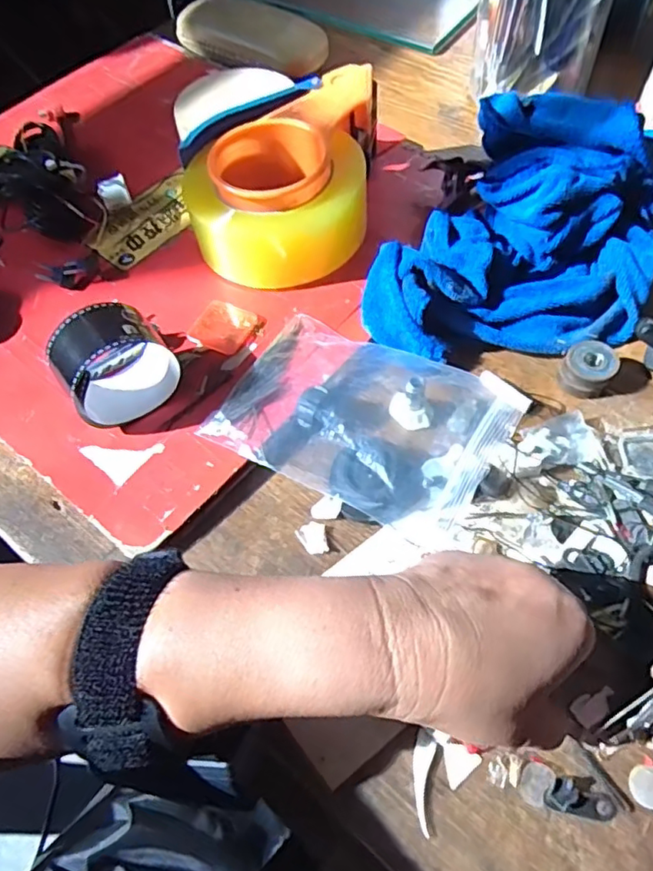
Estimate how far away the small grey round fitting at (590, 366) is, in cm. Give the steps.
Edge pixels: (559, 368), (620, 368)
Actual span: about 3.7 cm
Span in the image = 620 - 559 = 61 px
Focal length: about 590 px
Depth = focal length * actual span / span in the image = 590 * 3.7 / 61 = 35.8 cm
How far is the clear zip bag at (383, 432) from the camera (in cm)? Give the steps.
Edge pixels: (255, 360), (486, 474)
Actual span: about 14.8 cm
Span in the image = sqrt((486 - 255)^2 + (474 - 360)^2) = 258 px
Depth = focal length * actual span / span in the image = 590 * 14.8 / 258 = 33.8 cm
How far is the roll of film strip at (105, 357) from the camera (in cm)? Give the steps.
Edge pixels: (82, 308), (147, 416)
Actual span: about 7.3 cm
Span in the image = sqrt((147 - 82)^2 + (416 - 308)^2) = 126 px
Depth = focal length * actual span / span in the image = 590 * 7.3 / 126 = 34.2 cm
